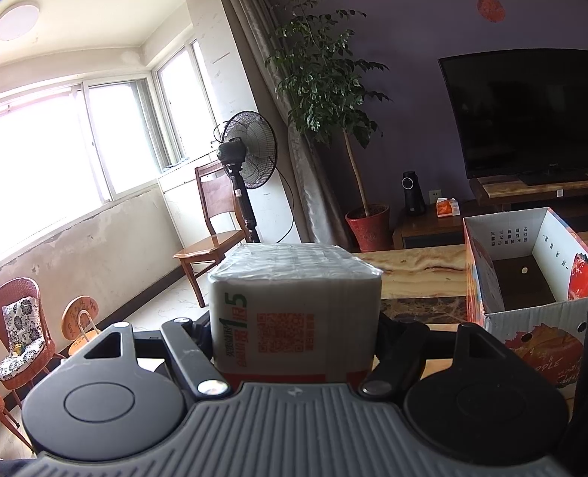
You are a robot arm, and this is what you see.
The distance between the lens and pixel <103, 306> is 2.037 metres.
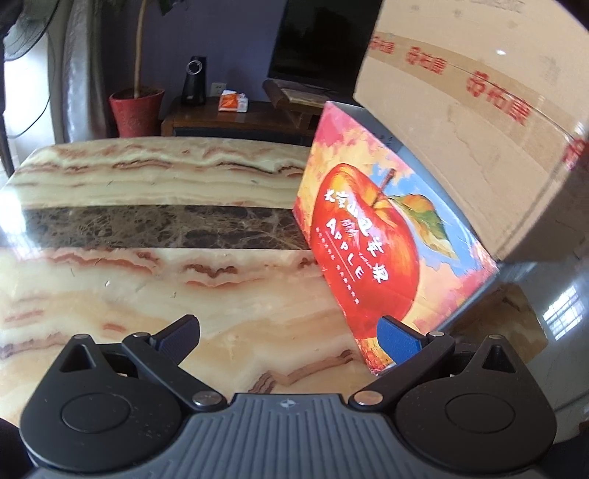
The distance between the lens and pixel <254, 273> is 0.376 metres.
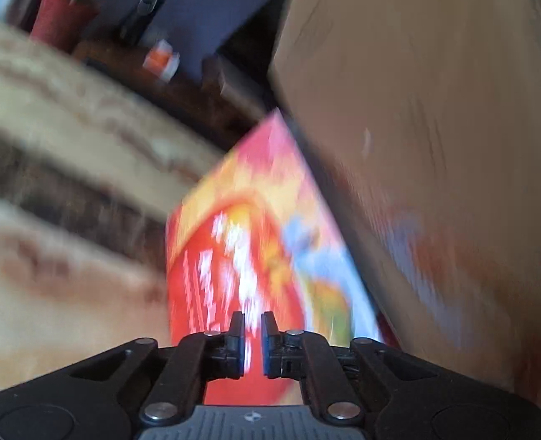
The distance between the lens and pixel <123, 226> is 0.349 metres.
